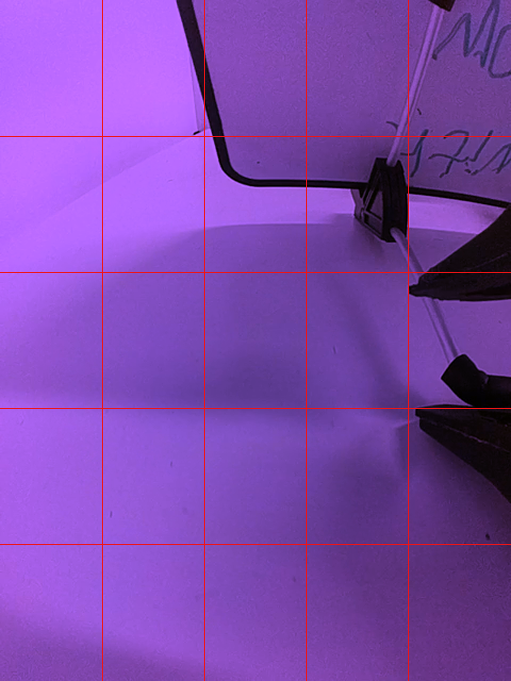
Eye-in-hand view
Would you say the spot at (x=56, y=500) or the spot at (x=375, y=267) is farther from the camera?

The spot at (x=375, y=267)

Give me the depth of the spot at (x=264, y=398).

4.3 in

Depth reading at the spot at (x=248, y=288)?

6.2 in

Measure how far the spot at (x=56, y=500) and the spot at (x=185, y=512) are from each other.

1.5 in

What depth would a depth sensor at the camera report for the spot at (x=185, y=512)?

3.3 in

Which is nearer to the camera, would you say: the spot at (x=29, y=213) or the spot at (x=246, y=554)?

The spot at (x=246, y=554)

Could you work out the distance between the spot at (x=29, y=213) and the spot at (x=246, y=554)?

15.0 in

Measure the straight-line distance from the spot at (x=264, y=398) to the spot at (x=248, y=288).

2.5 in

